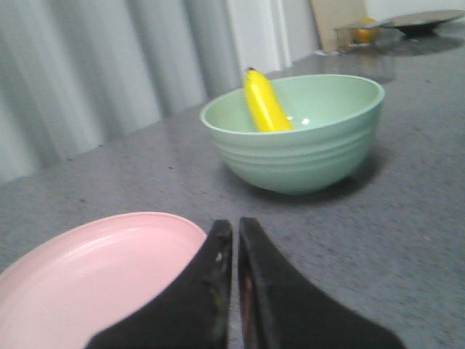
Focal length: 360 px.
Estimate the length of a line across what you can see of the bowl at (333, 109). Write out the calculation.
Physical span ≈ 16.1 cm
Edge pixels: (214, 145), (376, 125)
Span in pixels = sqrt((376 - 214)^2 + (145 - 125)^2) = 163 px
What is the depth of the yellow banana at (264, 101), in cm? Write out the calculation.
Physical span ≈ 3.7 cm
Edge pixels: (249, 109), (275, 96)
Span in pixels = sqrt((275 - 249)^2 + (109 - 96)^2) = 29 px
Depth = focal length * physical span / span in pixels = 360 * 3.7 / 29 = 45.9 cm
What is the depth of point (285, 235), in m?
0.339
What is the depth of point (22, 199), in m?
0.514
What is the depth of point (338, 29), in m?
0.981
